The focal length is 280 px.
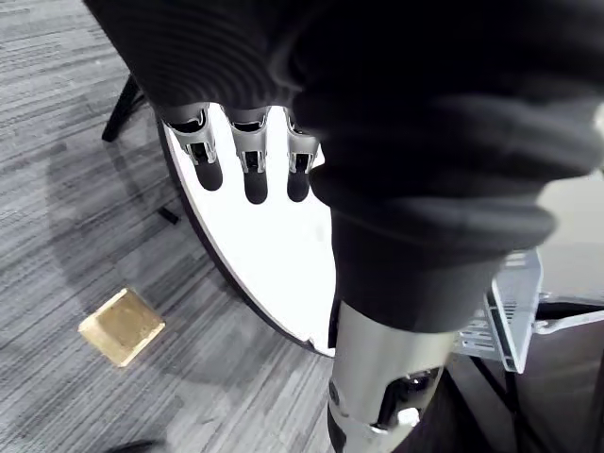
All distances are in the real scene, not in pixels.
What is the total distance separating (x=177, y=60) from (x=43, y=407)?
2.108 ft

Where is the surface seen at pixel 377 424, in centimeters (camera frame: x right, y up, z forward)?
(1.9, -5.3, 8.1)

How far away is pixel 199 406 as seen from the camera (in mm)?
611

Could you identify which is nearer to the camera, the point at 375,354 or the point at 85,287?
the point at 375,354

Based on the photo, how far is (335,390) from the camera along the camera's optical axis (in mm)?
88

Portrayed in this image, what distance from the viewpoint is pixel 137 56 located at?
0.067 metres

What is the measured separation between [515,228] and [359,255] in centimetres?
2.9

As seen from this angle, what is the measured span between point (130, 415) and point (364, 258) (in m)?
0.663

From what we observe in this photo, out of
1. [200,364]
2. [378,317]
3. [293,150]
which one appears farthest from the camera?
[200,364]

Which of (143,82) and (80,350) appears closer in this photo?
(143,82)

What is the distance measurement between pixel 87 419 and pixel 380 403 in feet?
2.079

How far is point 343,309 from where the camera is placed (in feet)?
0.247

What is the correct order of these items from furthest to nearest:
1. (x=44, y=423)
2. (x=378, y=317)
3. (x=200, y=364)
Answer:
(x=200, y=364) → (x=44, y=423) → (x=378, y=317)

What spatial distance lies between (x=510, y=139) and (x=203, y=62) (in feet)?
0.211

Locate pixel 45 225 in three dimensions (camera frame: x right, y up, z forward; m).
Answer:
(-0.466, 0.020, 0.510)

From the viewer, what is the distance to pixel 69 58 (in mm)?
587

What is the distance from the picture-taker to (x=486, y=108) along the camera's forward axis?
0.044 m

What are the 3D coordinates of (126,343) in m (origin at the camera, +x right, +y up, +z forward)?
(-0.345, -0.205, 0.549)

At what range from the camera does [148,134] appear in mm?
661

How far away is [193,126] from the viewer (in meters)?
0.124

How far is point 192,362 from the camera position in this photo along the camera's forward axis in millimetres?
621

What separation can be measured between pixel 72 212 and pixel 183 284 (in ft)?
0.804

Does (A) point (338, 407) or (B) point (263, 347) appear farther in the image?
(B) point (263, 347)
